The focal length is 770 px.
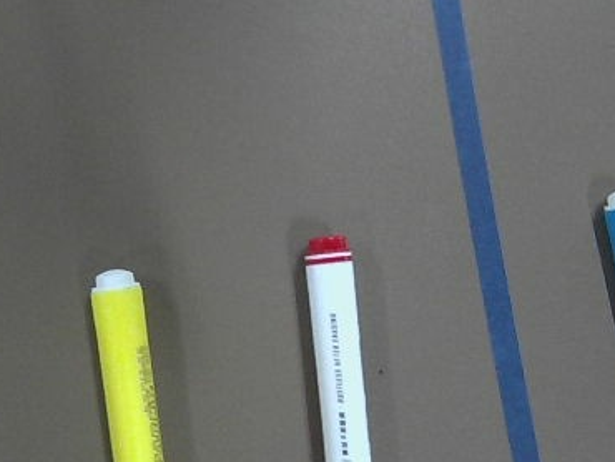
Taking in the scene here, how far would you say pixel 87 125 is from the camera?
25.5 centimetres

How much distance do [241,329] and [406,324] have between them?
0.058 m

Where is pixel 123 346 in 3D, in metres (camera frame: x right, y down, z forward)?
(-0.057, 0.036, 0.238)

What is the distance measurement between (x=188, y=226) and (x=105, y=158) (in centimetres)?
3.5

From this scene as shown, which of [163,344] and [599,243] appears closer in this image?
[163,344]

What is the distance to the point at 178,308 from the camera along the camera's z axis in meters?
0.256

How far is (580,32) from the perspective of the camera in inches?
11.28

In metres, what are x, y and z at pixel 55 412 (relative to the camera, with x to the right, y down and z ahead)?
(-0.082, 0.059, 0.247)

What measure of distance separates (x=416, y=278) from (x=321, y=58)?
83 millimetres

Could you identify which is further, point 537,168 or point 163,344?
point 537,168

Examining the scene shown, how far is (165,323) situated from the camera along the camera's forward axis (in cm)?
25.5

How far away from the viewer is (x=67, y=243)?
252 mm

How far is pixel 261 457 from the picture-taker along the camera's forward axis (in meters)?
0.258

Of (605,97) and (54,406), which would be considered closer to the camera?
(54,406)

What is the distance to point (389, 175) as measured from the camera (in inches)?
10.69

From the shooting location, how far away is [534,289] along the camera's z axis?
27.7cm

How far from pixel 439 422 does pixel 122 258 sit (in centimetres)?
12.4

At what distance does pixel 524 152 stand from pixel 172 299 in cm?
13.5

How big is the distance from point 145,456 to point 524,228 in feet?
0.501

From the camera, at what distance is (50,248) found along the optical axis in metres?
0.251

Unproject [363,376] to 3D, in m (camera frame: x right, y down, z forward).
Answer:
(0.019, 0.050, 0.265)
